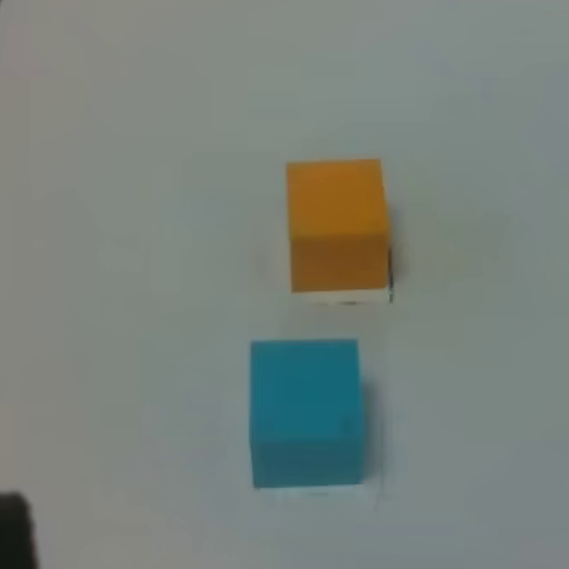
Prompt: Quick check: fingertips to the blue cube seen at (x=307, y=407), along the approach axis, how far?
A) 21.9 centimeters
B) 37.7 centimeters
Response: A) 21.9 centimeters

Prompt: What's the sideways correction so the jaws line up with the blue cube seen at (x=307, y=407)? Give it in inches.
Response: left by 0.6 inches

